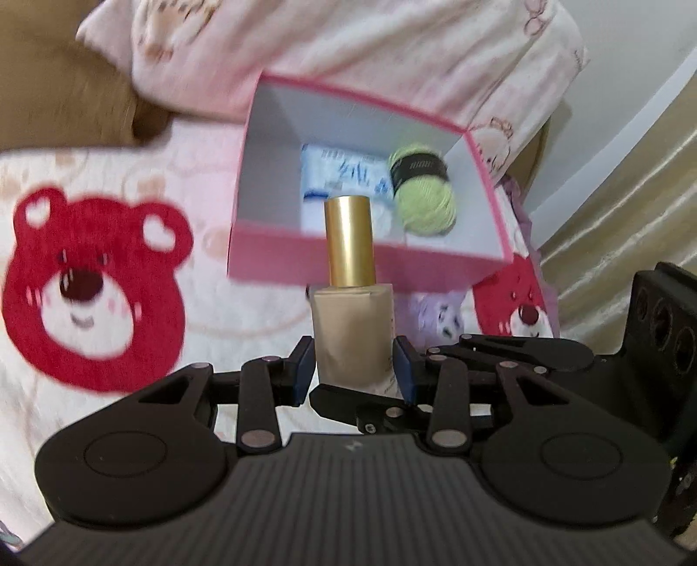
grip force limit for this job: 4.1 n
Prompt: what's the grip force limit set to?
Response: 4.1 n

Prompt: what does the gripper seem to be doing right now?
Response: it seems to be moving a small bottle into or out of an open box.

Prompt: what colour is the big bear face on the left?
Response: it's red with a white muzzle.

Prompt: From the bottle seen at (353, 335), how far is the spot seen at (96, 305), in cm?
Response: 25.2

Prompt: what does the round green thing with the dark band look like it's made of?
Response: it looks like it's made of yarn.

